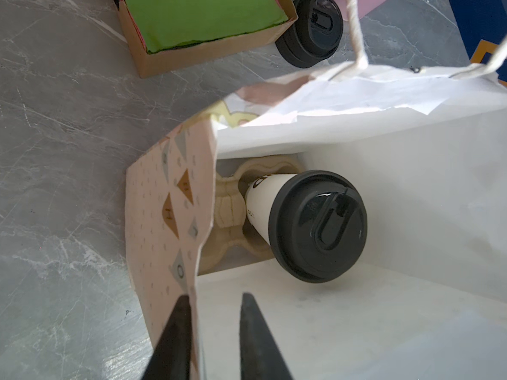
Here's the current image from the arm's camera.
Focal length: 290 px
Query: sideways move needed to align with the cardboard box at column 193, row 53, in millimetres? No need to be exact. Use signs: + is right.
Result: -27
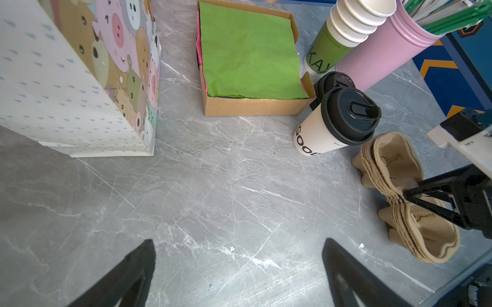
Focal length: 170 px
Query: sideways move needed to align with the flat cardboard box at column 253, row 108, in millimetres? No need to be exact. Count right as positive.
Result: 22
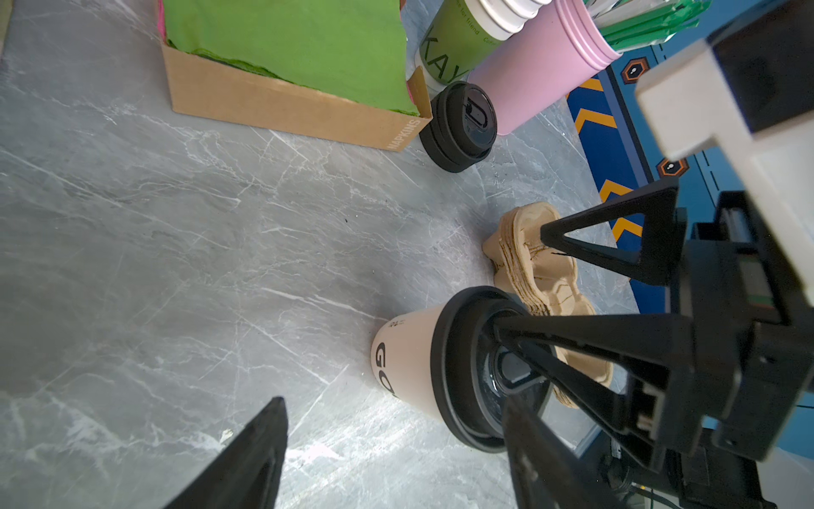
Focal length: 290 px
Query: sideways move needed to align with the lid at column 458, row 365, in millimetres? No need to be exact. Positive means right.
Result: 33
